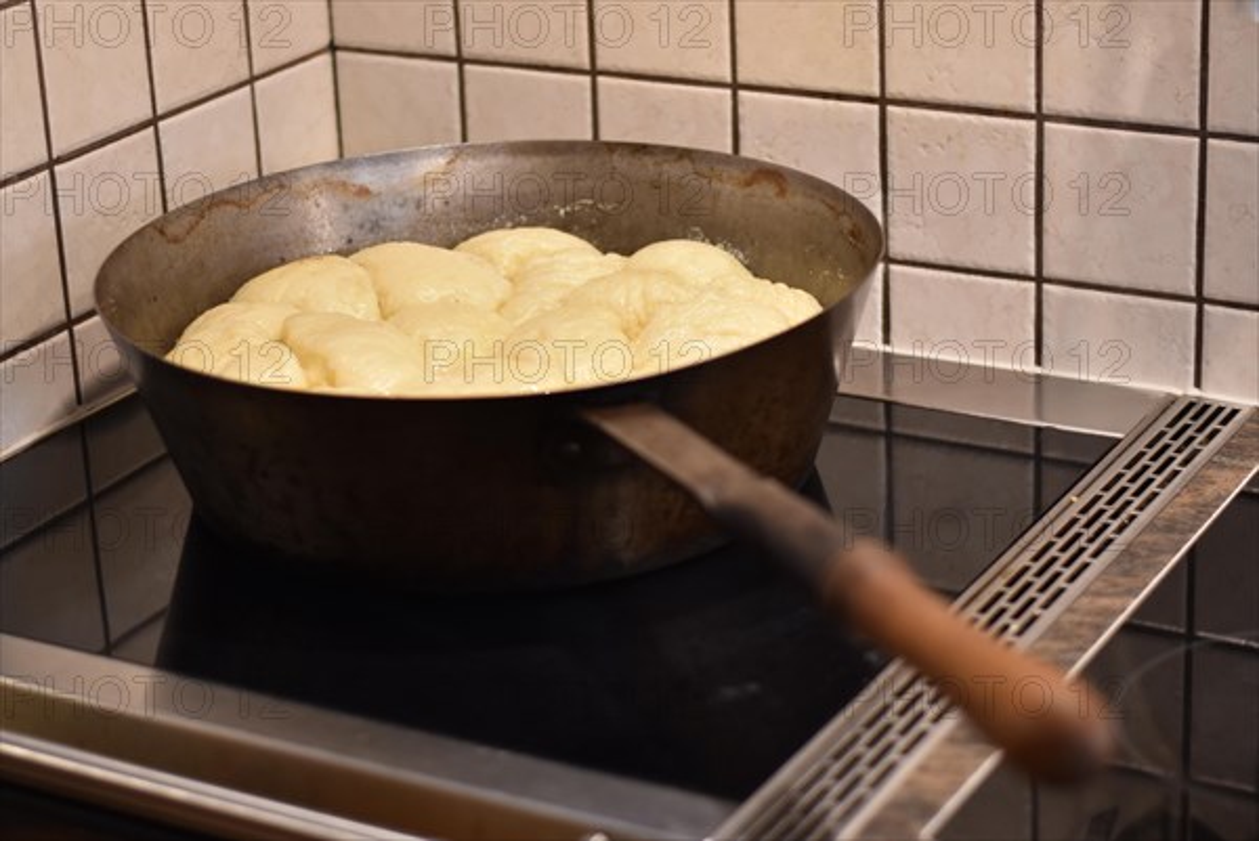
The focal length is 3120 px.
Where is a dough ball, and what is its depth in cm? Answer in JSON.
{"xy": [703, 330], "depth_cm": 111.0}
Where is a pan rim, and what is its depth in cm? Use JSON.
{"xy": [502, 147], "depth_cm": 122.6}
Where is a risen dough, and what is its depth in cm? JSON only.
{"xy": [492, 317], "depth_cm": 115.0}
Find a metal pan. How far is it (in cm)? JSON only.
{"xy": [550, 445], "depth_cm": 101.3}
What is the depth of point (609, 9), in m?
1.263
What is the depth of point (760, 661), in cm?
102.9
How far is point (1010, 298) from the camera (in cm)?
122.6
